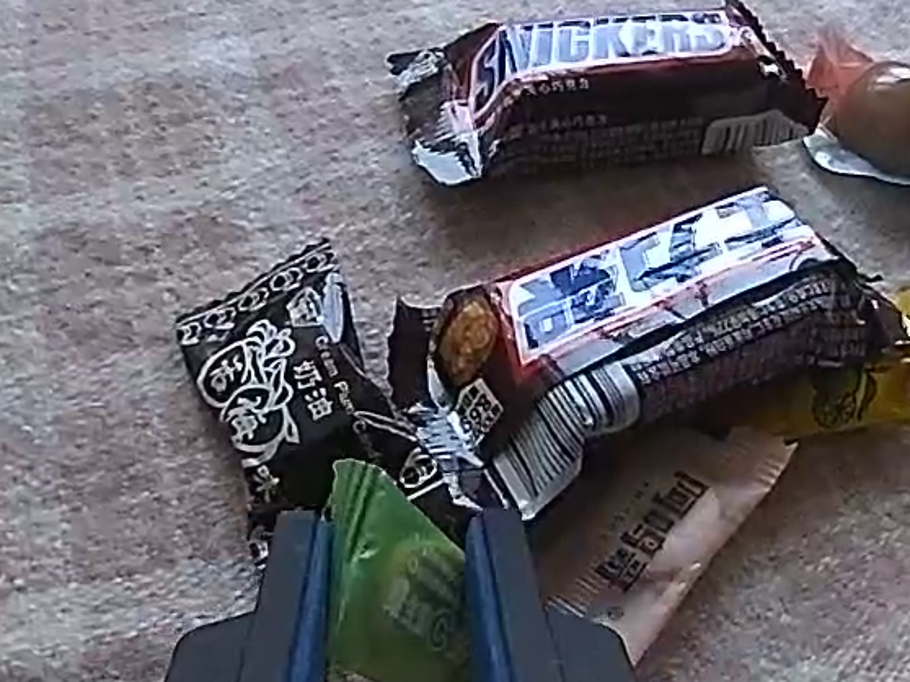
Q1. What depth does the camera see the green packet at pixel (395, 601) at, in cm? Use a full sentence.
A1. Measured from the camera, the green packet at pixel (395, 601) is 11.3 cm away.

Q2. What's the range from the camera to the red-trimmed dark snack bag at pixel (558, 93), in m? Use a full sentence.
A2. Measured from the camera, the red-trimmed dark snack bag at pixel (558, 93) is 0.172 m away.

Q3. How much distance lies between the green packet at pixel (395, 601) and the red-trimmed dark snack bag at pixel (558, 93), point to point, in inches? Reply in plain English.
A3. Straight-line distance, the green packet at pixel (395, 601) to the red-trimmed dark snack bag at pixel (558, 93): 3.8 in.

